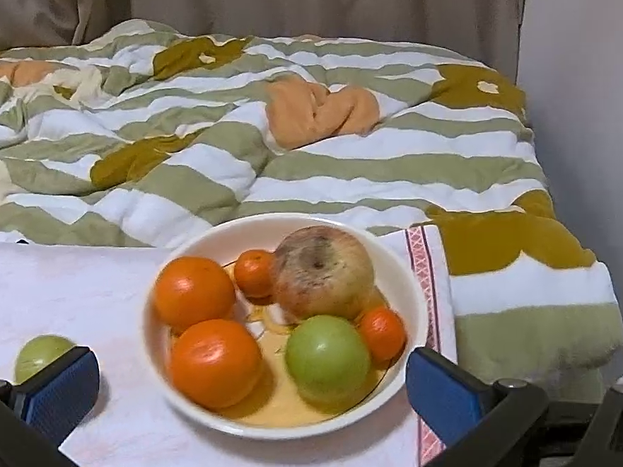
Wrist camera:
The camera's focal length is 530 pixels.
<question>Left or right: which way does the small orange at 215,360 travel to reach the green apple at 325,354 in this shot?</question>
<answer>right</answer>
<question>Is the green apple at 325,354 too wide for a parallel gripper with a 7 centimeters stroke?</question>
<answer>nope</answer>
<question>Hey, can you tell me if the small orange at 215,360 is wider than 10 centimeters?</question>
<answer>nope</answer>
